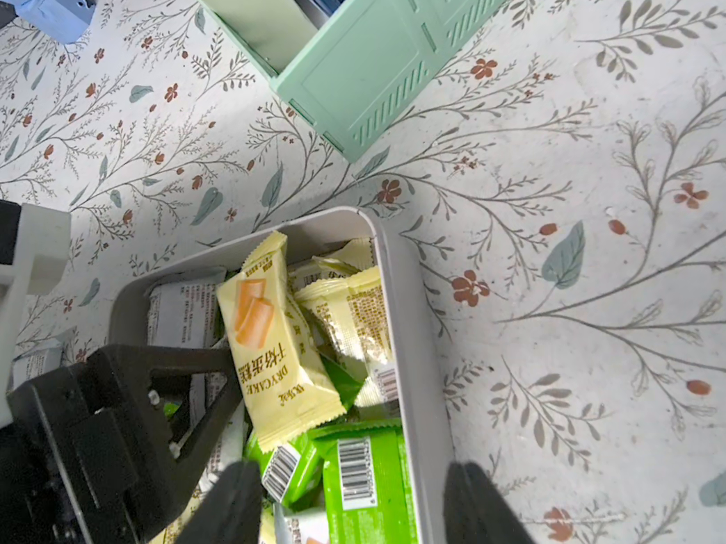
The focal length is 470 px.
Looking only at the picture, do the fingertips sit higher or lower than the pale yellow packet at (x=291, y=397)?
The fingertips are lower in the picture.
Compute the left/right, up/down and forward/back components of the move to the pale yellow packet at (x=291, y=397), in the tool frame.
It's 3.1 cm to the left, 7.4 cm down and 9.3 cm forward.
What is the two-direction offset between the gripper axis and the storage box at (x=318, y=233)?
To center the storage box at (x=318, y=233) on the tool axis, the gripper moves 2.2 cm to the left and 3.3 cm down.
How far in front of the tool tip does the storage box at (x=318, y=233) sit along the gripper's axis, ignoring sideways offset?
16.5 cm.
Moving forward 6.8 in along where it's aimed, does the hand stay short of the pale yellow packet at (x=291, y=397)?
no
